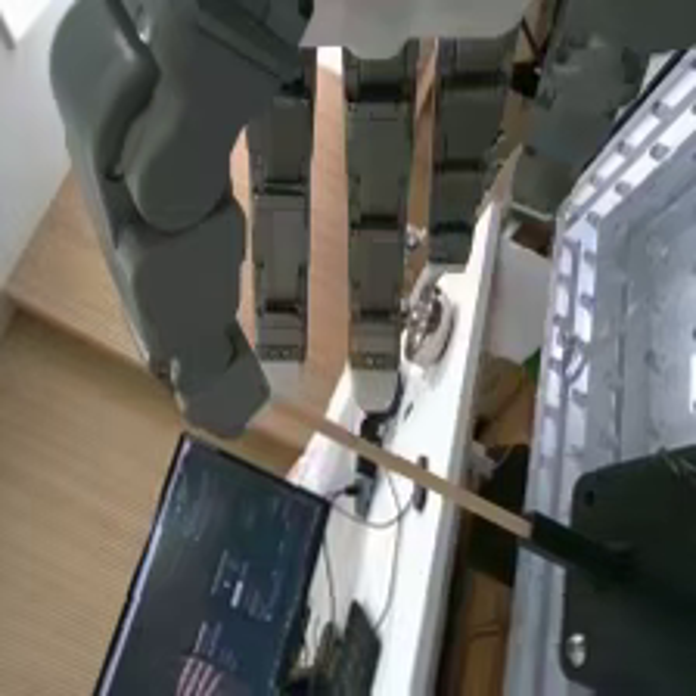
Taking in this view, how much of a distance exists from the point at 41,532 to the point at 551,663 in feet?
9.06

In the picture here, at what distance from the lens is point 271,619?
791 mm

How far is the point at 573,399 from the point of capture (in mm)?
248

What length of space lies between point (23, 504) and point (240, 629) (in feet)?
7.09

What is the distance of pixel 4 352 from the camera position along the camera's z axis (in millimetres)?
2415

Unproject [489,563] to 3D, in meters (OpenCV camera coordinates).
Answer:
(0.274, 0.329, 0.849)

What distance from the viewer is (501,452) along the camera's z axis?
0.95m

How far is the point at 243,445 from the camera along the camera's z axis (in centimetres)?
257.1

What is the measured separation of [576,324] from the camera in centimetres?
26.9

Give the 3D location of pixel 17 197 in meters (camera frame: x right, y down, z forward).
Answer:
(-1.833, -0.615, 2.308)

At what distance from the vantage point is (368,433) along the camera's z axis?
98.4cm

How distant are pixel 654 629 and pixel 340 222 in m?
2.99

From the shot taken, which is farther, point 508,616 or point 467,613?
point 467,613

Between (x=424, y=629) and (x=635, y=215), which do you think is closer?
(x=635, y=215)

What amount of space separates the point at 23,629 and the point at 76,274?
142.4 cm

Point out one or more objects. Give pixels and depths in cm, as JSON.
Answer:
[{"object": "black plate", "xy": [663, 504], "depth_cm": 15.4}, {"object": "white desk", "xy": [411, 582], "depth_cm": 55.2}, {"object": "monitor", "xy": [212, 567], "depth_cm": 81.0}]

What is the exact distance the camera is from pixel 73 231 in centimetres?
252.6

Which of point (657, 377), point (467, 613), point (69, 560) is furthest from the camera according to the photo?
point (69, 560)
